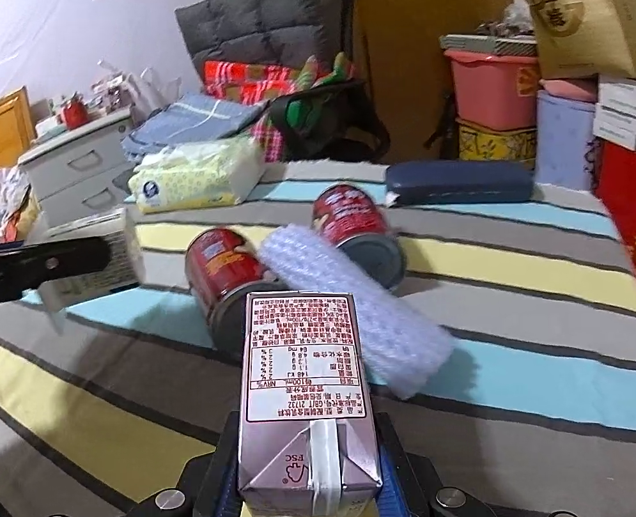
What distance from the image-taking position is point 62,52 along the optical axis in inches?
45.42

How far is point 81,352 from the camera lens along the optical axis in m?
0.238

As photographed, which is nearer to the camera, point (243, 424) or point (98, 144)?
point (243, 424)

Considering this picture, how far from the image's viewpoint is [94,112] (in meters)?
1.090

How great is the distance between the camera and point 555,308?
21.6 centimetres

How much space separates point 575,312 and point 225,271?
0.704 ft

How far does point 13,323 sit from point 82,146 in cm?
93.1

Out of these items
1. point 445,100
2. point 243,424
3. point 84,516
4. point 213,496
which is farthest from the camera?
point 445,100

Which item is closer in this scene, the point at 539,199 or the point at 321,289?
the point at 321,289

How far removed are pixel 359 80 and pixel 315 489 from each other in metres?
0.820

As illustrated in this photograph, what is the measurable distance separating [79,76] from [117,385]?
1.527m

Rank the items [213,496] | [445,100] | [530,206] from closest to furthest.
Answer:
[213,496], [530,206], [445,100]

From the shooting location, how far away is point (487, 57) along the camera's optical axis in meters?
0.790

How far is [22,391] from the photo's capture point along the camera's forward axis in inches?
8.29

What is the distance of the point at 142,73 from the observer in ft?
4.150

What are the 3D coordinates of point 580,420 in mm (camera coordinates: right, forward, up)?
(129, 148, -72)

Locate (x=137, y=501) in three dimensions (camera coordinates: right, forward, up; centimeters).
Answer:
(-8.4, 14.2, -10.9)

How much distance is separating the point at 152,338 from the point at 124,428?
0.073 m

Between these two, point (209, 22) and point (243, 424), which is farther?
point (209, 22)

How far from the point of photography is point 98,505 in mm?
140

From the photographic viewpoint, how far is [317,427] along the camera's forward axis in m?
0.092

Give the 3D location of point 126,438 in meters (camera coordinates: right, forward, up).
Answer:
(-0.101, 0.174, -0.091)

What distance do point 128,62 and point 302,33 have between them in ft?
3.007
